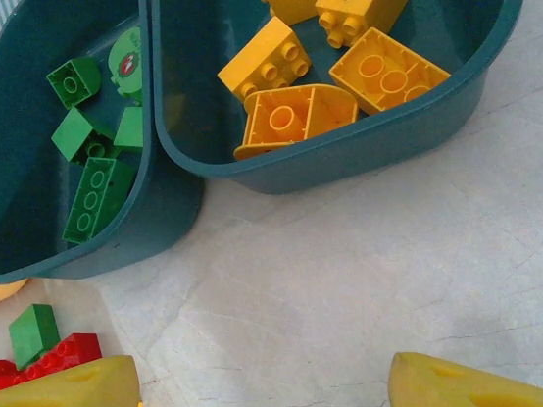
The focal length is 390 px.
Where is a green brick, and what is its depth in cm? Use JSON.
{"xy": [32, 330], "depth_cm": 28.2}
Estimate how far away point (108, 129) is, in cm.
30.5
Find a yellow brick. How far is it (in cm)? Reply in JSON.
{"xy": [274, 58], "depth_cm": 22.0}
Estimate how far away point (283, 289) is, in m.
0.213
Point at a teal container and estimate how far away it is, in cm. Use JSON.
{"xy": [460, 30], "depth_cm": 19.4}
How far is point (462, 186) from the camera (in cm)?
18.4
